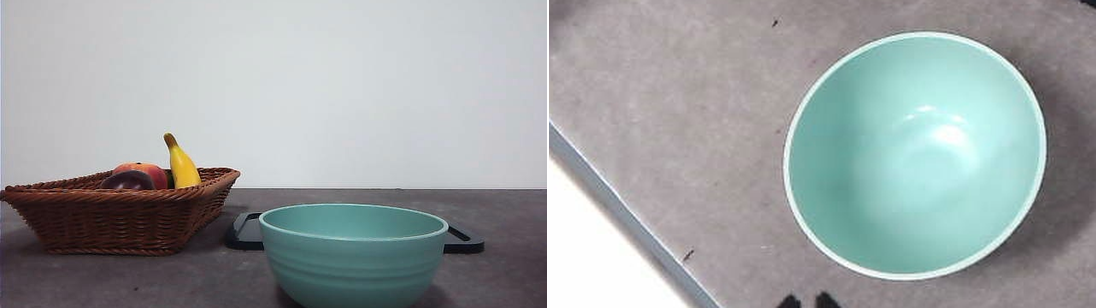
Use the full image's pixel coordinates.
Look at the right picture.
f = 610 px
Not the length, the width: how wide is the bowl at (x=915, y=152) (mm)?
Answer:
That'd be about 123 millimeters.
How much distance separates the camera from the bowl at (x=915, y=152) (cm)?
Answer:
Approximately 33.4 centimeters.
